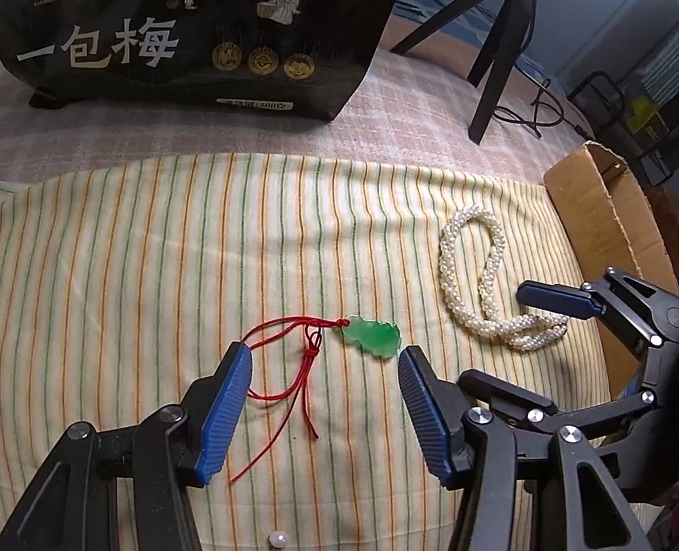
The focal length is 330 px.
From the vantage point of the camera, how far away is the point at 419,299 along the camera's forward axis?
0.564 feet

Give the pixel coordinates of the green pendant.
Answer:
(373,339)

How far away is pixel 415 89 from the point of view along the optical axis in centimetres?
25.4

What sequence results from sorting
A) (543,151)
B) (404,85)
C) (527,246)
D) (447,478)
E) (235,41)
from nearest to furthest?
(447,478)
(235,41)
(527,246)
(404,85)
(543,151)

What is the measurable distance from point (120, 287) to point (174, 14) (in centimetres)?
14.0

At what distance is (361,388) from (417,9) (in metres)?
0.577

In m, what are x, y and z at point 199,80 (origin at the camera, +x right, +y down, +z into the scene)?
(-0.078, -0.111, 0.150)

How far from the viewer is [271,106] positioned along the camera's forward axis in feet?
0.584

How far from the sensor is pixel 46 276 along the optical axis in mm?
106

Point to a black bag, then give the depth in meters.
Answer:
[193,17], 0.116 meters

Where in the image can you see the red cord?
(297, 387)

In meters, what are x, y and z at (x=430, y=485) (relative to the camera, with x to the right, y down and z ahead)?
(0.048, 0.107, 0.138)

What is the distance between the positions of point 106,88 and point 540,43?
216.4 cm

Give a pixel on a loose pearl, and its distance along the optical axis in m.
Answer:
(279,539), 0.106 m

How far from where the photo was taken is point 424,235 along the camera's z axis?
0.188 metres

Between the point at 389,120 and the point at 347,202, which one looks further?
the point at 389,120

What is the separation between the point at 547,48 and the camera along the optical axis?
4.302 ft

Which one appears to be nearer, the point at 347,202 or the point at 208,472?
the point at 208,472

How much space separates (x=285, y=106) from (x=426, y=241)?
0.389 ft

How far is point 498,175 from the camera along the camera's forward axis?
248 mm

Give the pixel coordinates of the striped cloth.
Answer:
[82,277]

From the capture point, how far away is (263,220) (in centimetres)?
15.5
